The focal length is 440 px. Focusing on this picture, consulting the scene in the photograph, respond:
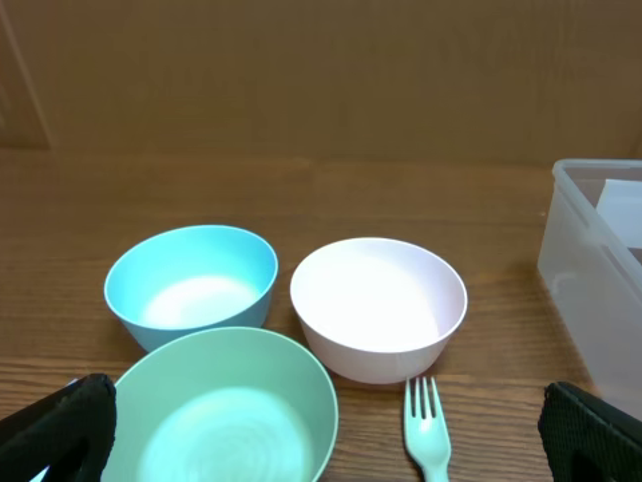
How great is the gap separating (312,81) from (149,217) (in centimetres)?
25.7

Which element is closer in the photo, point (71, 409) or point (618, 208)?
point (71, 409)

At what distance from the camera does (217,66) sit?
543mm

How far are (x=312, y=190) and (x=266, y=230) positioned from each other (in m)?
0.101

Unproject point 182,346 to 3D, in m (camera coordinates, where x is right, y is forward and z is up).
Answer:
(-0.081, 0.256, -0.061)

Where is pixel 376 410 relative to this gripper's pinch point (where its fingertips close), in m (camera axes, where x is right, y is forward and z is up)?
(0.033, 0.172, -0.071)

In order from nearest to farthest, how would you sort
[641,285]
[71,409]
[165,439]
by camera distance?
[71,409]
[641,285]
[165,439]

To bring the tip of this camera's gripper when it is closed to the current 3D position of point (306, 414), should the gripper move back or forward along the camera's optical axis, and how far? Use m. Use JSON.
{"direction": "forward", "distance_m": 0.151}

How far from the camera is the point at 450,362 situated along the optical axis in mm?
299

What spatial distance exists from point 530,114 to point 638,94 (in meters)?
0.129

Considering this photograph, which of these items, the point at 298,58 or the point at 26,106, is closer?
the point at 298,58

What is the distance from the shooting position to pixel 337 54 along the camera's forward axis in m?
0.524

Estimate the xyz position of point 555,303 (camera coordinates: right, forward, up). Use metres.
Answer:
(0.190, 0.345, -0.050)

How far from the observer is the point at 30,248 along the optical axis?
1.380 feet

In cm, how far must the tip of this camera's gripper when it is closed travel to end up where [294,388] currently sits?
16.6

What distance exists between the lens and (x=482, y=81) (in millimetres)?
528

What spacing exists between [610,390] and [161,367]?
271mm

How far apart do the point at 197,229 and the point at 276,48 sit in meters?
0.284

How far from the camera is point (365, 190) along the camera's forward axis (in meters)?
0.519

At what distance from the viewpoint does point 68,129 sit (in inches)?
23.90

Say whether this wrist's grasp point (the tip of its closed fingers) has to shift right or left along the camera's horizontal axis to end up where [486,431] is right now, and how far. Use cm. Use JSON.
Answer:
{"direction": "right", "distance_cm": 9.7}

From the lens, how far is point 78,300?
0.356 meters

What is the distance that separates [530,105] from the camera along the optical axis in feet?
1.768

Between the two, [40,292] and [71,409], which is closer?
[71,409]

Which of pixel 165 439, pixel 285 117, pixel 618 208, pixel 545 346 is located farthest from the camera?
pixel 285 117

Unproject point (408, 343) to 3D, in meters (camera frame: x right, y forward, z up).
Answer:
(0.063, 0.310, -0.073)

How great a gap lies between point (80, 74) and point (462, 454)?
606 millimetres
